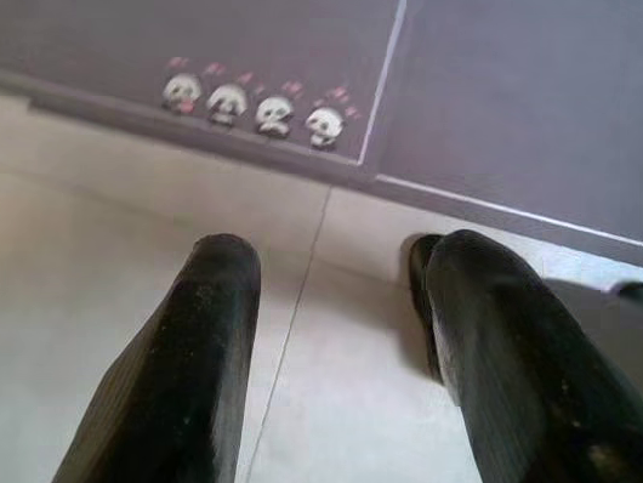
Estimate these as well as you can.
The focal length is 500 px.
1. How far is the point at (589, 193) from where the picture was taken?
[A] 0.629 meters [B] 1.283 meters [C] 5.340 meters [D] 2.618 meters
[A] 0.629 meters
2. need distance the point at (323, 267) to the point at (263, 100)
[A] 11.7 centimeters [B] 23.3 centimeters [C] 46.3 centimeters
[B] 23.3 centimeters
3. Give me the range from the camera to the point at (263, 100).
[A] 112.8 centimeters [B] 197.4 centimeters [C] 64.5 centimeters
[C] 64.5 centimeters
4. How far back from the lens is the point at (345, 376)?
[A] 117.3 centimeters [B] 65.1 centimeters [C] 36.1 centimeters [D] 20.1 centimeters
[B] 65.1 centimeters
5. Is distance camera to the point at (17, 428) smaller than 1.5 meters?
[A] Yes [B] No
[A] Yes
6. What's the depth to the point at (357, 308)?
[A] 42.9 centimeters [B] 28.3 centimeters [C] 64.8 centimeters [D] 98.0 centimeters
[C] 64.8 centimeters
